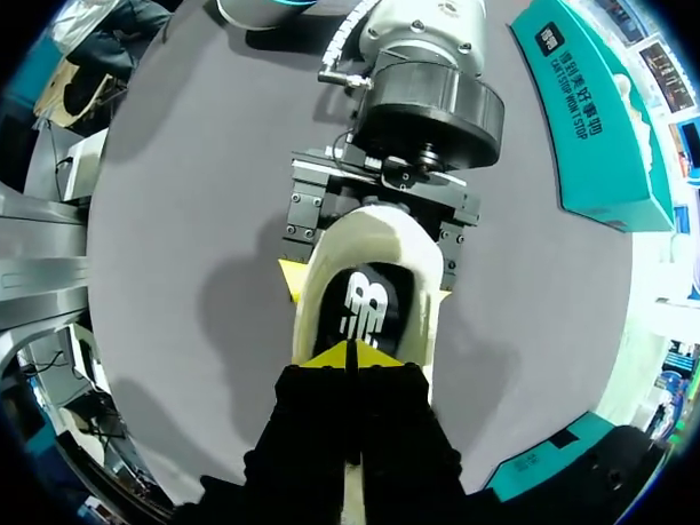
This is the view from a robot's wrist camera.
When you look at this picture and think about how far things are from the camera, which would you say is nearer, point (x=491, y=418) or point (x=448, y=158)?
Point (x=448, y=158)
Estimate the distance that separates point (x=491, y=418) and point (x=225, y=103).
Approx. 47.4 centimeters
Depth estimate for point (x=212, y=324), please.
Approx. 19.5 centimeters
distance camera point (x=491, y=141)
Approx. 7.7 centimeters
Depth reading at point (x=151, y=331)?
Approx. 19.0 centimeters
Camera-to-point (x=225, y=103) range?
Approx. 18.5 centimeters
